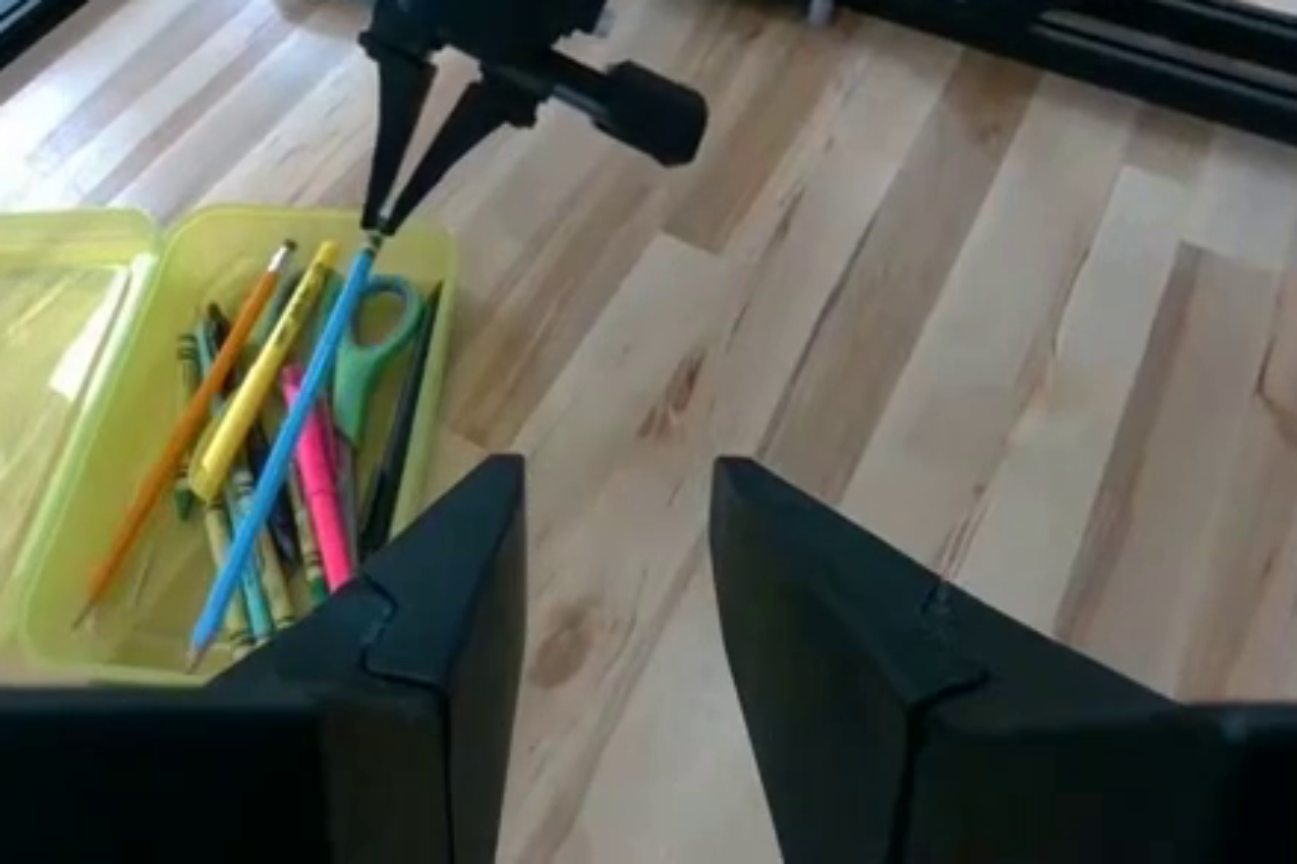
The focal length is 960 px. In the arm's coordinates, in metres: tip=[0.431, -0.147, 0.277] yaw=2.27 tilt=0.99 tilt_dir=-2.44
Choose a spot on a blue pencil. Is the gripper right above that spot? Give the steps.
Blue pencil: at (266, 490)
Where the gripper would land: below the image
Gap right in the image ≈ -0.124 m
Gap up in the image ≈ 0.131 m
Image right, in the arm's axes = (cos(yaw), sin(yaw)) = (cos(2.27), sin(2.27)) = (-0.644, 0.765)
Image up, in the arm's axes = (-sin(yaw), cos(yaw)) = (-0.765, -0.644)
Move = gap right × image right + gap up × image up = -0.124 × (-0.644, 0.765) + 0.131 × (-0.765, -0.644) = (-0.020, -0.179) m
Target = tip + move = (0.431, -0.147) + (-0.020, -0.179) = (0.411, -0.326) m
Distance to move = √((-0.020)² + (-0.179)²) = 0.180 m
Lined up (within 0.02 m)? 0.180 ≥ 0.02, so no
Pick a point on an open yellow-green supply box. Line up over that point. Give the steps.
Open yellow-green supply box: at (39, 470)
Where the gripper would land: below the image
Gap right in the image ≈ -0.240 m
Gap up in the image ≈ 0.157 m
Image right, in the arm's axes = (cos(yaw), sin(yaw)) = (cos(2.27), sin(2.27)) = (-0.644, 0.765)
Image up, in the arm's axes = (-sin(yaw), cos(yaw)) = (-0.765, -0.644)
Move = gap right × image right + gap up × image up = -0.240 × (-0.644, 0.765) + 0.157 × (-0.765, -0.644) = (0.034, -0.285) m
Target = tip + move = (0.431, -0.147) + (0.034, -0.285) = (0.465, -0.432) m
Distance to move = √(0.034² + (-0.285)²) = 0.287 m
Already lined up (within 0.02 m)? 0.287 ≥ 0.02, so no
